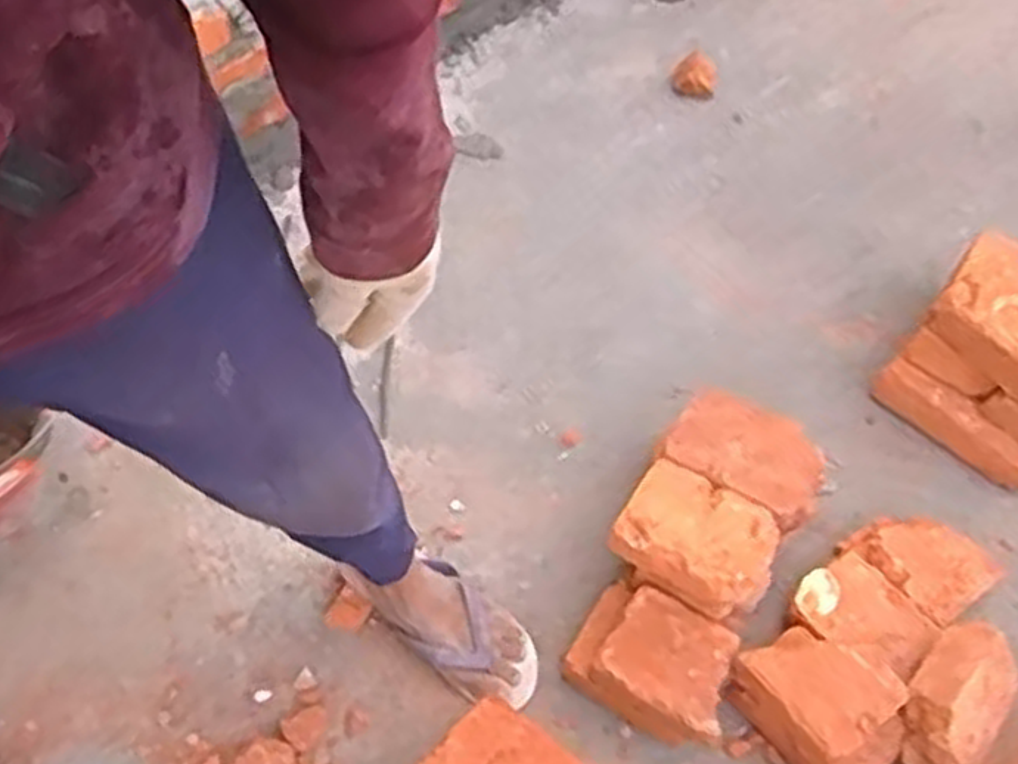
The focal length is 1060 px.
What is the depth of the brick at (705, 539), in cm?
108.5
